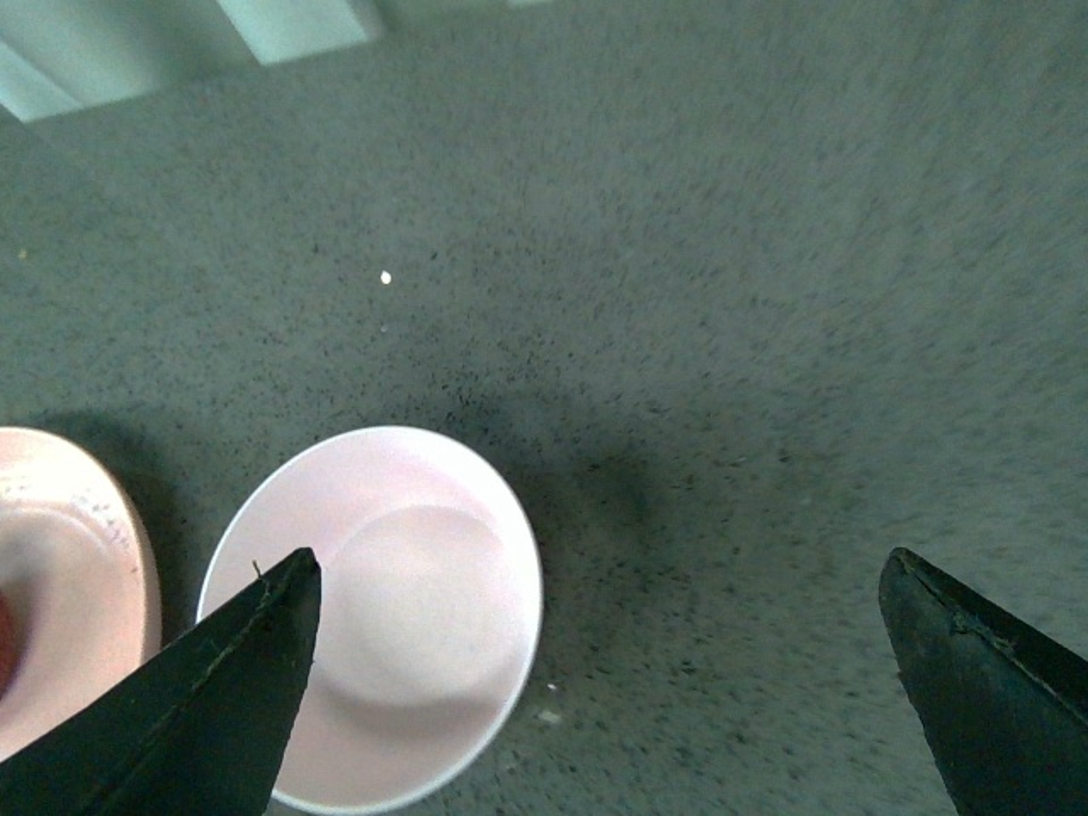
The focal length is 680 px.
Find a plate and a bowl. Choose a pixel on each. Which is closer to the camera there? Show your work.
Plate: at (77, 561), depth ≈ 29.3 cm
Bowl: at (417, 531), depth ≈ 26.4 cm
Depths: 26.4 < 29.3
Closer to the camera: bowl
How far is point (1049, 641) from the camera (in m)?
0.078
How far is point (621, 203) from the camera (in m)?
0.320
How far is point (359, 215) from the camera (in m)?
0.357
